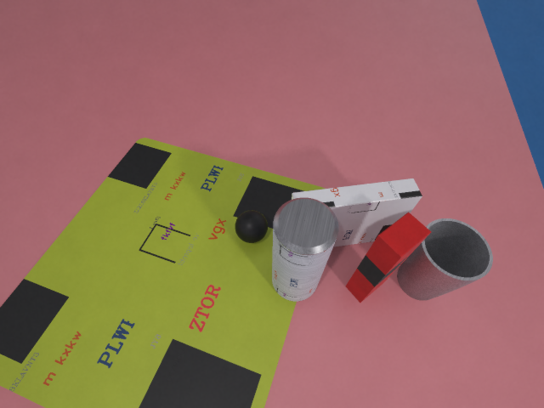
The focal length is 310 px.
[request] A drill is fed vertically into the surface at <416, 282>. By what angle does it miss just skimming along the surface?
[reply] 6°
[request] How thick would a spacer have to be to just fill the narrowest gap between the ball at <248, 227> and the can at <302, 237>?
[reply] 3.2 cm
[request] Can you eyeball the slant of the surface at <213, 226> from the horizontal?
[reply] 0°
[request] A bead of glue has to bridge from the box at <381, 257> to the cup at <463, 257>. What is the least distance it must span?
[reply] 1.1 cm
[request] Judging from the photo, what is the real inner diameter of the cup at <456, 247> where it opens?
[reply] 5.8 cm
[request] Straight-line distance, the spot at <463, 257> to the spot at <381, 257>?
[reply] 11.8 cm
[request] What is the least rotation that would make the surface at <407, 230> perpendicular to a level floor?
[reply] 90°
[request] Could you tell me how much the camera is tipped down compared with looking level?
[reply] 57°
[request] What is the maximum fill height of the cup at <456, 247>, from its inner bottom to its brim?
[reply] 8.7 cm
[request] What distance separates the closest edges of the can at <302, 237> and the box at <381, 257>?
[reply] 3.2 cm
